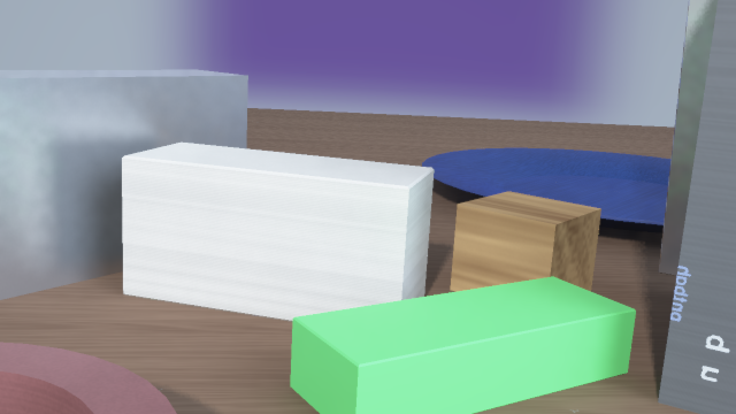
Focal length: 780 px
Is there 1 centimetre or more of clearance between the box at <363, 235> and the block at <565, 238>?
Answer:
yes
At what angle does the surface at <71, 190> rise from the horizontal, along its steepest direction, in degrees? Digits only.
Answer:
90
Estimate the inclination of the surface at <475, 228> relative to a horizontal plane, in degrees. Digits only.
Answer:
90
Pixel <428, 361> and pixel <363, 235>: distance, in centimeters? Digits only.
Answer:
7
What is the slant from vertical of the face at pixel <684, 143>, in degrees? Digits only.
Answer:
11
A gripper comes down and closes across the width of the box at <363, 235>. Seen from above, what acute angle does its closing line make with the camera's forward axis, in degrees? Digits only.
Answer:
16
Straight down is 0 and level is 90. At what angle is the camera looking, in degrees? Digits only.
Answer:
77
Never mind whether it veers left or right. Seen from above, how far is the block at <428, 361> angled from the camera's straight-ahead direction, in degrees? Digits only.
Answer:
58
